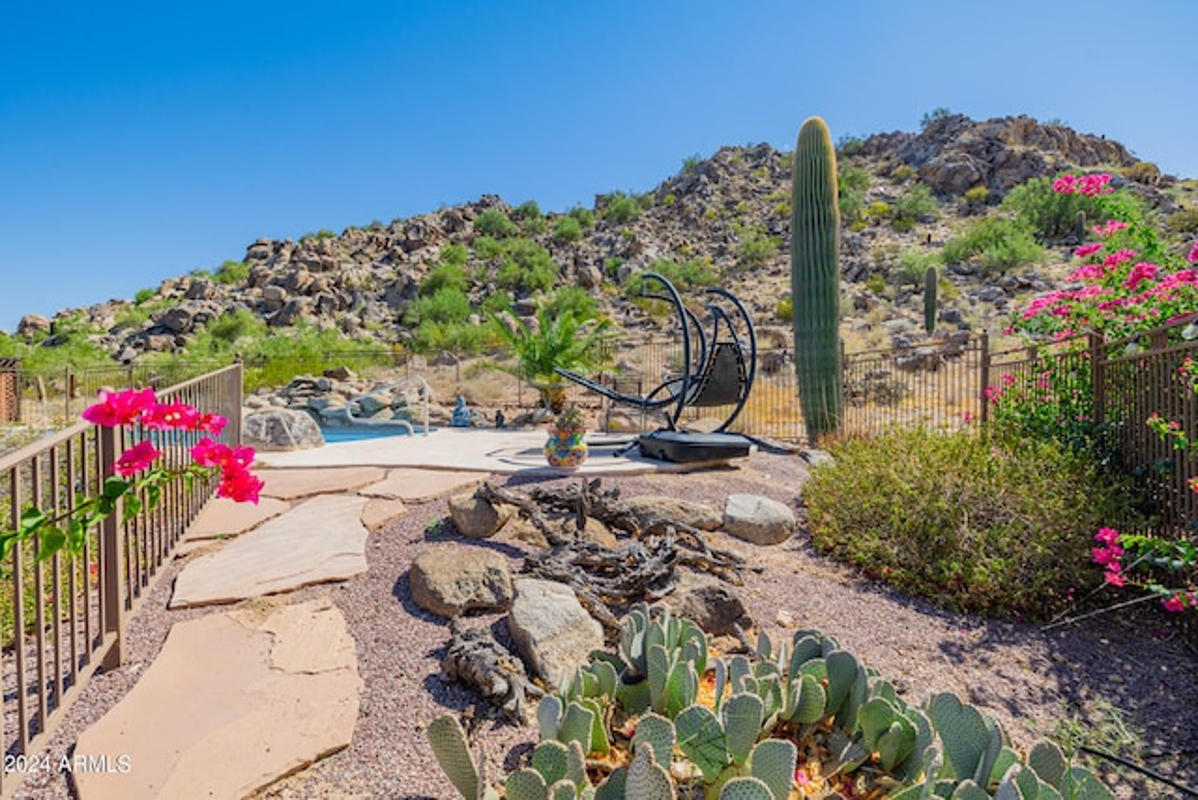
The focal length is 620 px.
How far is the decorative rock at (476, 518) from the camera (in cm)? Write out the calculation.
Opposite edges: (448, 501), (509, 520)
Actual size ≈ 39.6 cm
Apparent size = √((509 − 448)² + (520 − 501)²) = 64 px
Distance = focal length × actual size ÷ apparent size = 620 × 39.6 ÷ 64 = 383.6 cm
